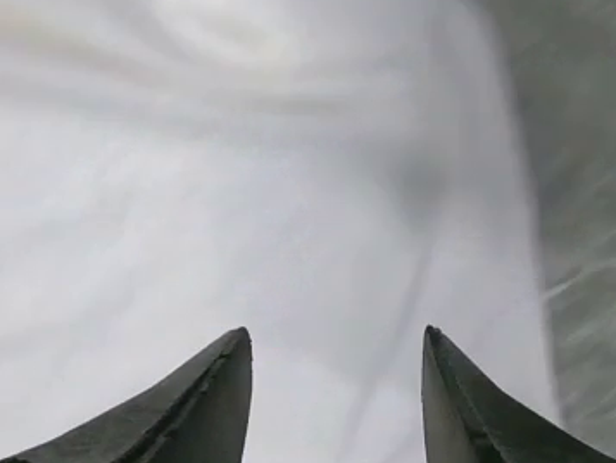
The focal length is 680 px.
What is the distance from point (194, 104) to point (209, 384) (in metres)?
0.107

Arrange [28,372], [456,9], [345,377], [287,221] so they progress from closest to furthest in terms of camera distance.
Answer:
[456,9] < [287,221] < [28,372] < [345,377]

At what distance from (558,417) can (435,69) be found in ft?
0.612

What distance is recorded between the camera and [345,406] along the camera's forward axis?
0.278 m

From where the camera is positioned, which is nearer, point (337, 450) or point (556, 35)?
point (556, 35)

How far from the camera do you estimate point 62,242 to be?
0.711 ft

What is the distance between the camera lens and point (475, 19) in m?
0.194

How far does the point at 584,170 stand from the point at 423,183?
0.189 ft

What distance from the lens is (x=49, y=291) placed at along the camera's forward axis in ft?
0.740

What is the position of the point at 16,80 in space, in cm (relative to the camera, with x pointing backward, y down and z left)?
(-18.7, -4.0, 7.7)

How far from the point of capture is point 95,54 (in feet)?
0.611

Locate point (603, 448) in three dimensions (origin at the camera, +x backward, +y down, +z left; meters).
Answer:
(-0.324, 0.108, -0.148)

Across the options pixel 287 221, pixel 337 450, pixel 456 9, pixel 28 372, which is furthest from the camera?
pixel 337 450

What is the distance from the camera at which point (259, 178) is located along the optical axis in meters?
0.213

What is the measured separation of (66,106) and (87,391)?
0.365 ft

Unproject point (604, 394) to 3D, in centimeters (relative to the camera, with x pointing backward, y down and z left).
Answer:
(-30.0, 7.5, -13.7)

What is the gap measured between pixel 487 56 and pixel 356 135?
0.046m

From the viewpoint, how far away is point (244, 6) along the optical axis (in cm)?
18.4

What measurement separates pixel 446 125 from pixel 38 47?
4.63 inches

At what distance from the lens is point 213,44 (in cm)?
18.9

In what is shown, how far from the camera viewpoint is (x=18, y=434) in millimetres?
260

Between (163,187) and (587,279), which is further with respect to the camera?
(587,279)

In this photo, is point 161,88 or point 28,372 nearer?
point 161,88
